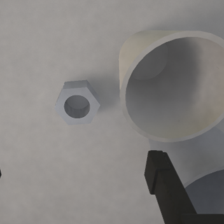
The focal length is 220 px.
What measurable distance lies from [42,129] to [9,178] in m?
0.09

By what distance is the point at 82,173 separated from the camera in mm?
269

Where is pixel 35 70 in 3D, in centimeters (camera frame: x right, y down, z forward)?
(-7.5, -4.1, 20.3)

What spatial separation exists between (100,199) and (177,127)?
0.19 m

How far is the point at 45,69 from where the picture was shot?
203 mm

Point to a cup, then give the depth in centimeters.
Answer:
(177,82), 18.6 centimeters

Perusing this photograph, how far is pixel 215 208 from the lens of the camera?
0.20 m

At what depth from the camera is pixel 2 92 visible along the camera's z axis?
209 millimetres

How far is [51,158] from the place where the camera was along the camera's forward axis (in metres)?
0.25

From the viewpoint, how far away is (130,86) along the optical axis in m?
0.19

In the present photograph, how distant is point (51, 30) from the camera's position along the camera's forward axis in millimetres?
188

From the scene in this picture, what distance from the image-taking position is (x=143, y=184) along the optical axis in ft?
0.94

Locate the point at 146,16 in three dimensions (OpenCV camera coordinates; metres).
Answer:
(0.029, -0.083, 0.192)
